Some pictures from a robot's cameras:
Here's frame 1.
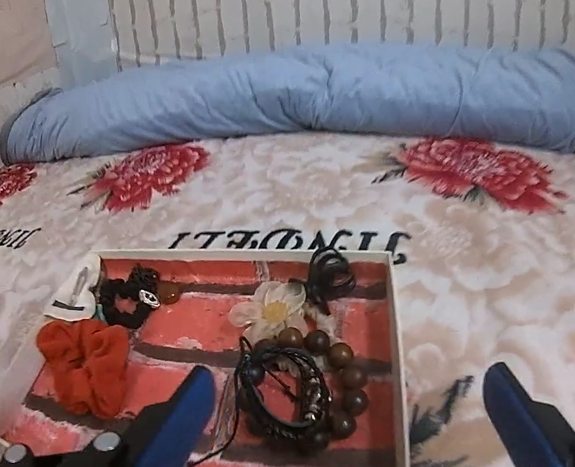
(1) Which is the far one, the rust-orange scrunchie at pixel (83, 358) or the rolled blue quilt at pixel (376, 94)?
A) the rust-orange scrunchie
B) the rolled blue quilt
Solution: B
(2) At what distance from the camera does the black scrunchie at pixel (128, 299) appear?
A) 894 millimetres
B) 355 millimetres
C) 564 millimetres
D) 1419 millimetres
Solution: B
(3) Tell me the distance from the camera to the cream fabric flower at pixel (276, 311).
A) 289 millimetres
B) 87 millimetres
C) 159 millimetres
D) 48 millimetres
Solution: A
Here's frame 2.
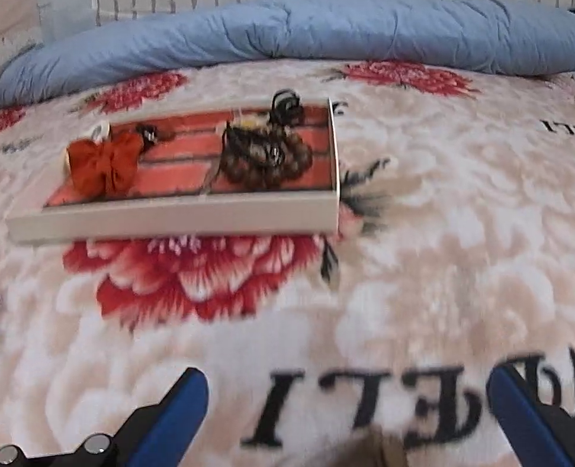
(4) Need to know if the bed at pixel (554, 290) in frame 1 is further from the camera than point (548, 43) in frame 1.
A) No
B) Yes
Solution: A
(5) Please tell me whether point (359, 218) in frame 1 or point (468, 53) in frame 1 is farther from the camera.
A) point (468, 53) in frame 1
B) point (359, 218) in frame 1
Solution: A
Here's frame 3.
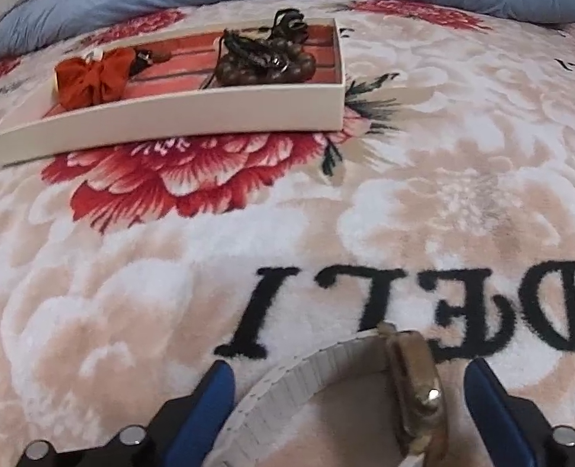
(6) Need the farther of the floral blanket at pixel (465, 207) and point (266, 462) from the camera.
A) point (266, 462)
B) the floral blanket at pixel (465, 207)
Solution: B
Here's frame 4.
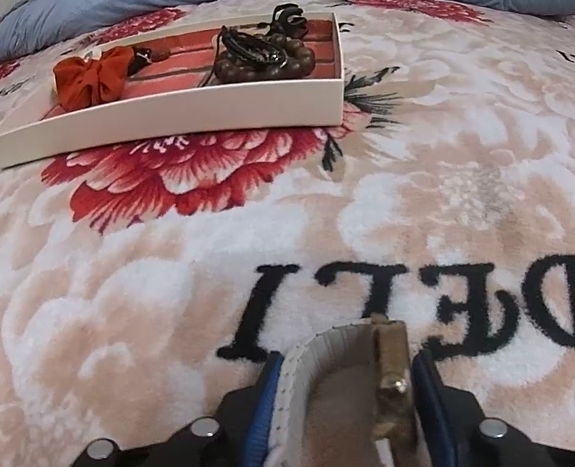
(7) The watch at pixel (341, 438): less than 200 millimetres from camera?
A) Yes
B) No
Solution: A
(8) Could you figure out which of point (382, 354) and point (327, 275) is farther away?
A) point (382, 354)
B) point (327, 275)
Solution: B
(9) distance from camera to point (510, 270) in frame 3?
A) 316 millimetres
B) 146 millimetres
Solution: B
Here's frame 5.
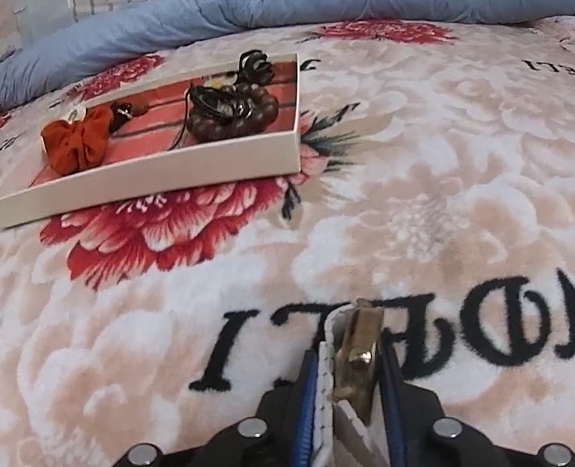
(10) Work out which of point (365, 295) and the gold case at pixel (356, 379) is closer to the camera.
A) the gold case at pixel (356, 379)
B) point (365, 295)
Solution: A
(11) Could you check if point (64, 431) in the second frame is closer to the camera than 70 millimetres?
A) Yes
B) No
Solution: B
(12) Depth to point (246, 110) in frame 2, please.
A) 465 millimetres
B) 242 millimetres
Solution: A
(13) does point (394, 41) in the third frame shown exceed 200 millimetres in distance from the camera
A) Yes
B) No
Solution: A
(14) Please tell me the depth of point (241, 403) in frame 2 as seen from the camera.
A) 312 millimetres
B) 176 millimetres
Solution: B
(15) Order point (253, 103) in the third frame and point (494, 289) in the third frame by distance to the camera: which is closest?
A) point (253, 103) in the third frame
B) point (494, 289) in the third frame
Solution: B
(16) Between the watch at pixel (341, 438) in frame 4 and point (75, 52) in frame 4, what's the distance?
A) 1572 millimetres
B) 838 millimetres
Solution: B
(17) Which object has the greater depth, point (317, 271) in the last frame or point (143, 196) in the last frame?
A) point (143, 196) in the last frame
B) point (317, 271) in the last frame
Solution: A
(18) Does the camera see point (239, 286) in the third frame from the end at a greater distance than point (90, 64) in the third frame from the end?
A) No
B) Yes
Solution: A
